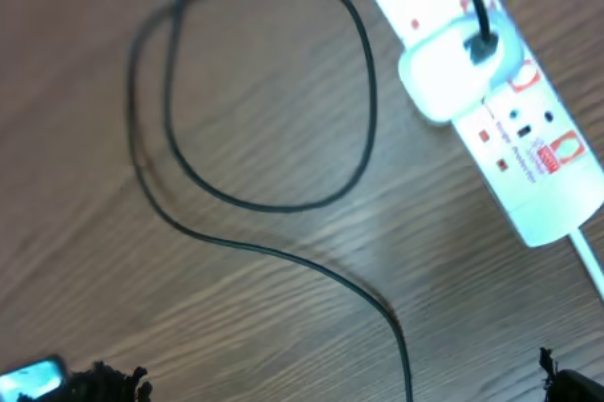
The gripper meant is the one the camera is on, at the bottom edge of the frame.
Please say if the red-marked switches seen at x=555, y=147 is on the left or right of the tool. right
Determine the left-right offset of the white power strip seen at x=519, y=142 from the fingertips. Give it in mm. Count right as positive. 113
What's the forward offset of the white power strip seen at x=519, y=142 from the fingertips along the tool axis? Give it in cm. 20.5
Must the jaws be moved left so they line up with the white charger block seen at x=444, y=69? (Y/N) N.
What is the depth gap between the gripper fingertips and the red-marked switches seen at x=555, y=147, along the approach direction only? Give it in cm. 19.9
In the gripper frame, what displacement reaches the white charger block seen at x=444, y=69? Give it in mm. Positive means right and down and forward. 58, -54, 193
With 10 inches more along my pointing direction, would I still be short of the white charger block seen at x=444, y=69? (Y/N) N.
